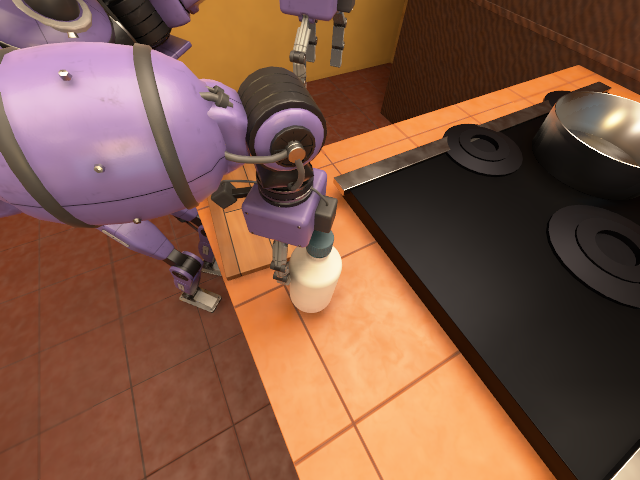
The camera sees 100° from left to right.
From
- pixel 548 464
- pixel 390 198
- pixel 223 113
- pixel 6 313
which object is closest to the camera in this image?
pixel 223 113

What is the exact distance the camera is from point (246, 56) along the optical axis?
2286mm

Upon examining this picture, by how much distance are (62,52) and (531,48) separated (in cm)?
186.3

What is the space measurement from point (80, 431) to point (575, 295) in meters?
1.778

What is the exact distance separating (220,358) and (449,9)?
7.634ft

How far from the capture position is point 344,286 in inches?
22.83

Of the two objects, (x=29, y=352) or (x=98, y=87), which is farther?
(x=29, y=352)

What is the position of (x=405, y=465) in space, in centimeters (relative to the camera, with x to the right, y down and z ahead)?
(13.4, 35.2, 42.2)

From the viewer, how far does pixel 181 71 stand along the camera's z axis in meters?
0.183

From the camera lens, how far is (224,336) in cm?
137.2

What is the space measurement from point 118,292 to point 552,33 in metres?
2.497

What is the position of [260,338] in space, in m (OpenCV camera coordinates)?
(-0.113, 0.188, 0.515)

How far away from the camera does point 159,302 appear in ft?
4.762

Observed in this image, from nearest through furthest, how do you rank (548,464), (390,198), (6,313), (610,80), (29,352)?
(548,464)
(390,198)
(610,80)
(29,352)
(6,313)

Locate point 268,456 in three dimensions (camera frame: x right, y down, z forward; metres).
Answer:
(-0.214, 0.900, 1.123)

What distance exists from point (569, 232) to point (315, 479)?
2.326ft

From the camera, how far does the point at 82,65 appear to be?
155mm

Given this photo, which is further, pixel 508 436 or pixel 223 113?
pixel 508 436

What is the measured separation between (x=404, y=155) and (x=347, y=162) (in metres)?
0.160

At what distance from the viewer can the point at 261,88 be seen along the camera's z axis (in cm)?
21.6

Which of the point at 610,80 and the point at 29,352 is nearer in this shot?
the point at 610,80

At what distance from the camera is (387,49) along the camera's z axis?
9.471 ft

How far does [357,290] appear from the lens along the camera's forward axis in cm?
57.6
